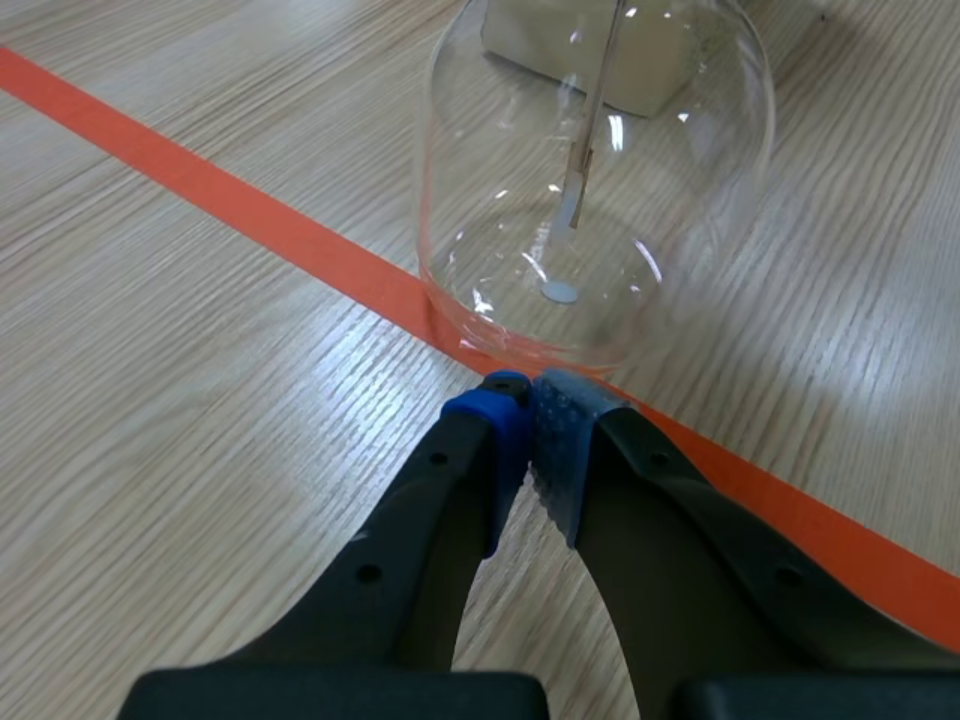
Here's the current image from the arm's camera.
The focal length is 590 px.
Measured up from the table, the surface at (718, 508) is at 0.08 m.
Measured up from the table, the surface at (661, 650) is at 0.06 m.
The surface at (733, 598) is 0.08 m above the table.
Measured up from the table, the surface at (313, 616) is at 0.09 m.
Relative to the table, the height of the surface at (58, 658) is 0.00 m.
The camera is 0.15 m above the table.
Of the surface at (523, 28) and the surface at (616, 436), the surface at (616, 436) is higher.
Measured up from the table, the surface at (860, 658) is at 0.09 m.
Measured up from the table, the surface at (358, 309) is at 0.00 m.
